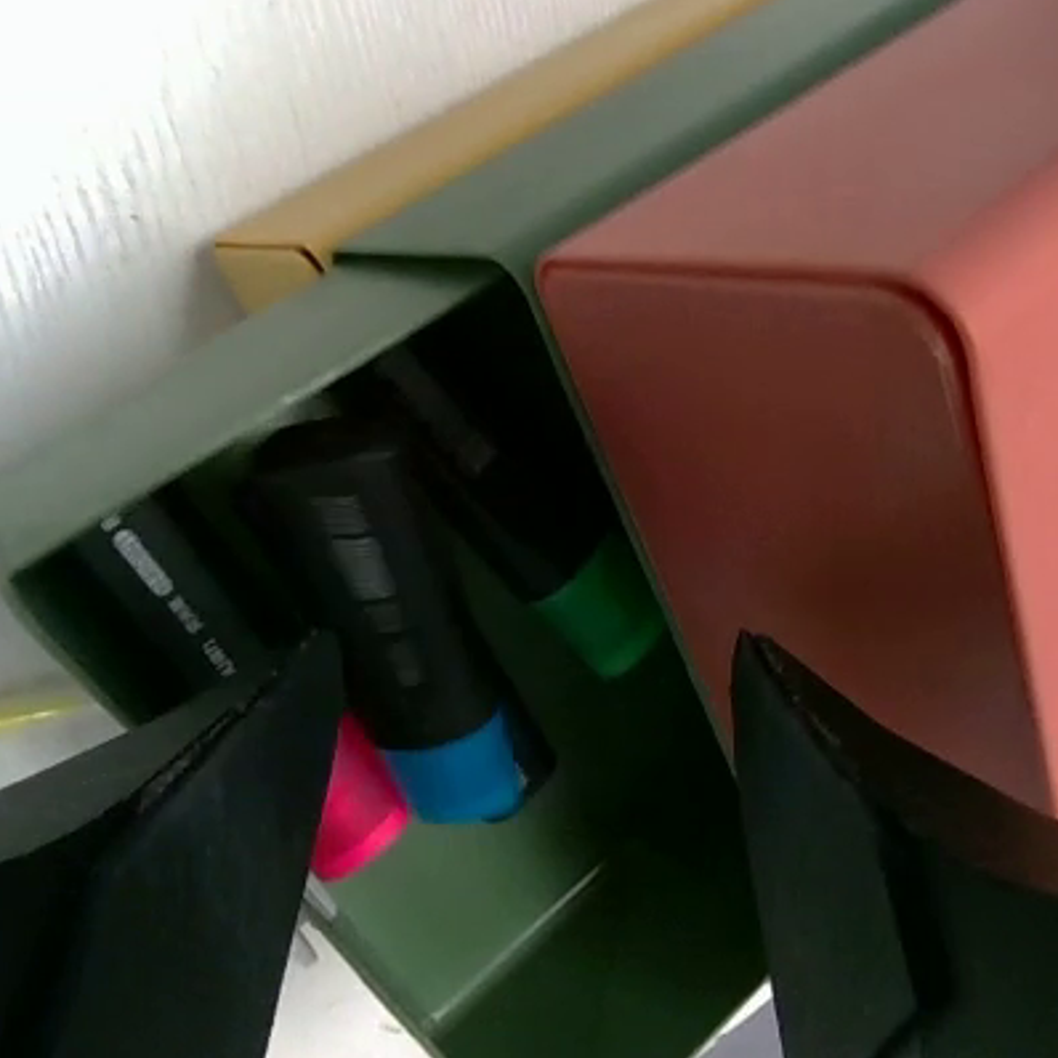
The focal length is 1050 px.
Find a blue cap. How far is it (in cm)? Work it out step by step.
Location: (466, 780)
Edges: (407, 796), (515, 759)
Apparent size = sqrt((515 - 407)^2 + (796 - 759)^2) = 114 px
Actual size: about 2.3 cm
Depth = focal length * actual size / apparent size = 1050 * 2.3 / 114 = 21.2 cm
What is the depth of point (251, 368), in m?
0.163
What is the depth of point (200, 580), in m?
0.192
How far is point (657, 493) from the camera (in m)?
0.157
